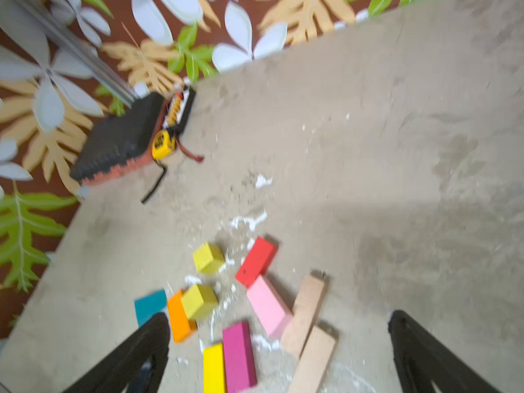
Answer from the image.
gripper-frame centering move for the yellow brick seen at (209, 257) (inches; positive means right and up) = -4, -5
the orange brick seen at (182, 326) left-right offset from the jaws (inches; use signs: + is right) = -5
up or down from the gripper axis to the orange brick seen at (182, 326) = down
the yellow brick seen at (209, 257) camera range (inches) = 12
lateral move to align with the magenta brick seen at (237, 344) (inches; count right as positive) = -2
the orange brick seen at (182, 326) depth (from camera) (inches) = 12
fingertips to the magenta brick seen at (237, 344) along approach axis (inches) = 4
